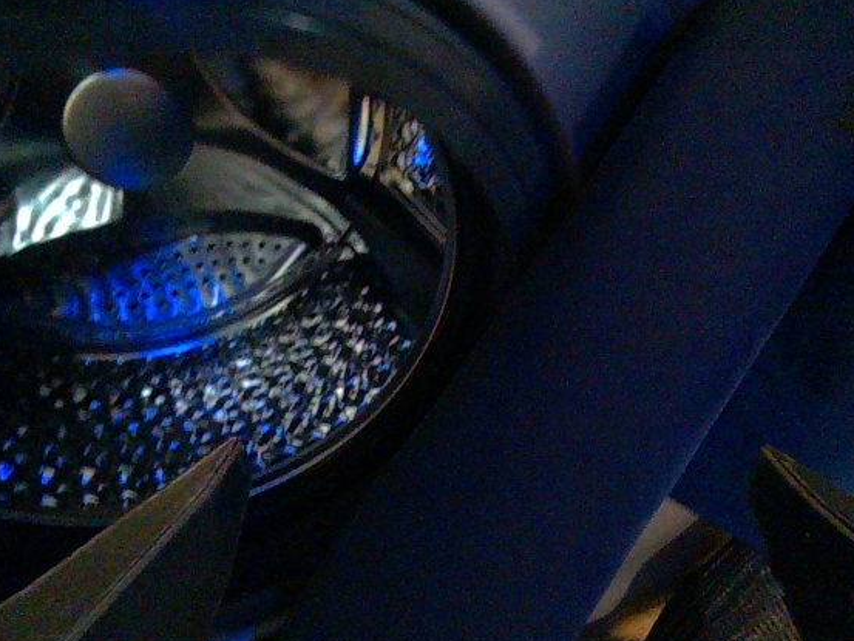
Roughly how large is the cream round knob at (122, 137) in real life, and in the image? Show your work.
Real size ≈ 10.5 cm
Opposite edges: (97, 180), (156, 82)
Size in pixels = √((156 − 97)² + (180 − 82)²) = 114 px
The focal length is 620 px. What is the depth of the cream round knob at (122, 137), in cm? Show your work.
Depth = focal length × real size ÷ size in pixels = 620 × 10.5 ÷ 114 = 57.1 cm
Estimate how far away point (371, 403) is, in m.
0.47
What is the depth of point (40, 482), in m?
0.49
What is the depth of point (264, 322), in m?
0.71
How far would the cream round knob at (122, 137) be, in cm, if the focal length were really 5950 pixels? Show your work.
Depth = focal length × real size ÷ size in pixels = 5950 × 10.5 ÷ 114 = 548.0 cm
